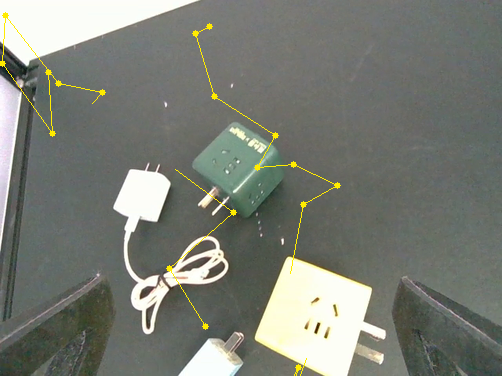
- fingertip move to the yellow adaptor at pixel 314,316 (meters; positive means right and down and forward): [0.038, 0.084, 0.068]
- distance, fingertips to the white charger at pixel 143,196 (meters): 0.230
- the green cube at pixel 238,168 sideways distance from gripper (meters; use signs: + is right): -0.013
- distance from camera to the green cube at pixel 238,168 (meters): 0.252
